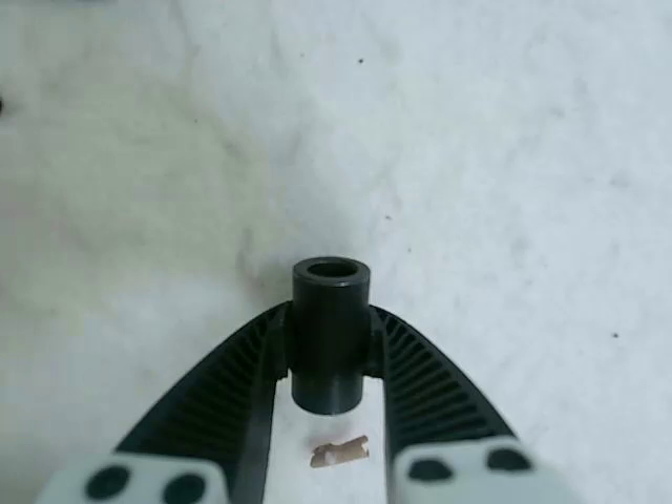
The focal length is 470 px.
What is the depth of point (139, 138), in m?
0.126
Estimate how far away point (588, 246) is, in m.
0.136
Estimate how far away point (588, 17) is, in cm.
11.8
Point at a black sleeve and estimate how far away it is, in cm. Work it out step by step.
Position in the image: (331, 327)
Opposite edges: (329, 256), (329, 414)
Apparent size = 414 - 256 = 158 px
True size ≈ 4.1 cm
Depth = focal length * true size / apparent size = 470 * 4.1 / 158 = 12.2 cm
